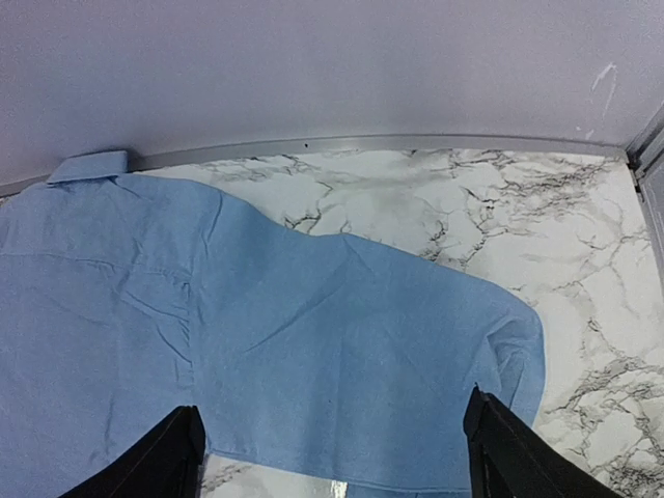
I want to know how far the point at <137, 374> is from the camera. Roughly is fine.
0.27 metres.

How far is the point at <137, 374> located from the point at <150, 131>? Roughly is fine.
0.24 metres.

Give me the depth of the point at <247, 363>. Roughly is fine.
0.26 metres.

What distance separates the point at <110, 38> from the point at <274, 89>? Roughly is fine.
0.15 metres.

